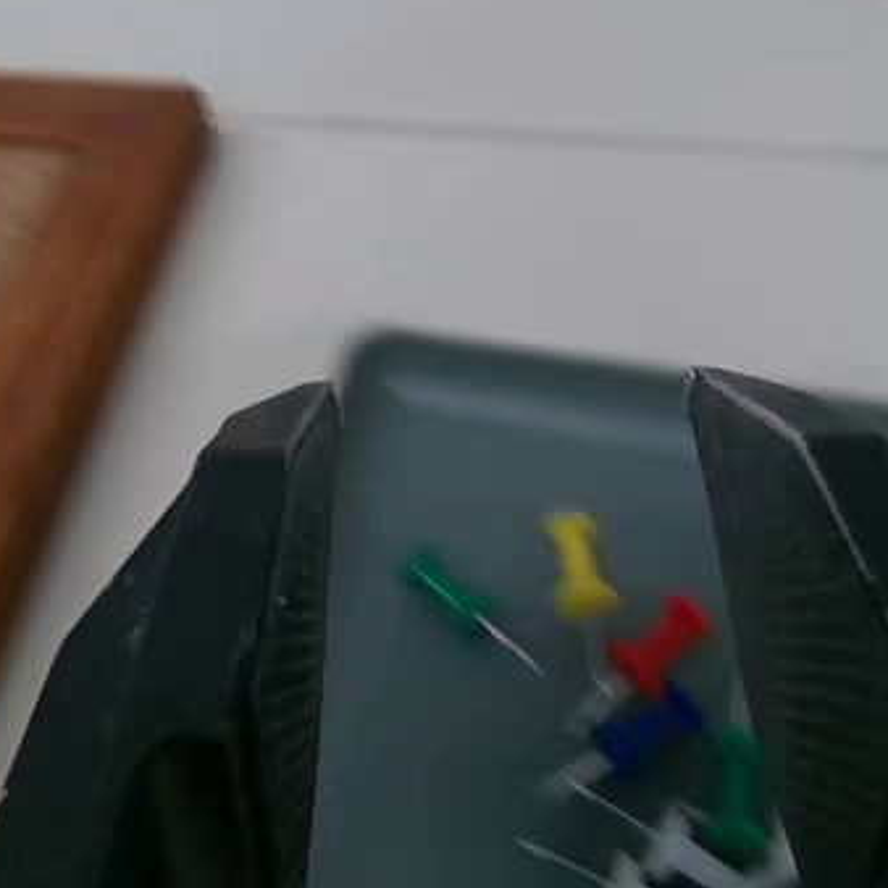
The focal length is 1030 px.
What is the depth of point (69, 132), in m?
0.187
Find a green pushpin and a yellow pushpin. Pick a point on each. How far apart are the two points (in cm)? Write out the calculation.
Green pushpin: pixel (424, 571), depth ≈ 14.5 cm
Yellow pushpin: pixel (581, 597), depth ≈ 14.4 cm
Gap in the image plane ≈ 2.2 cm
Depth gap = 14.5 - 14.4 = 0.1 cm
Distance = sqrt(gap in the image plane^2 + depth gap^2) = sqrt(2.2^2 + 0.1^2) = 2.2 cm
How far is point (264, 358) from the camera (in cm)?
17.3
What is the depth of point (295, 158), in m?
0.203
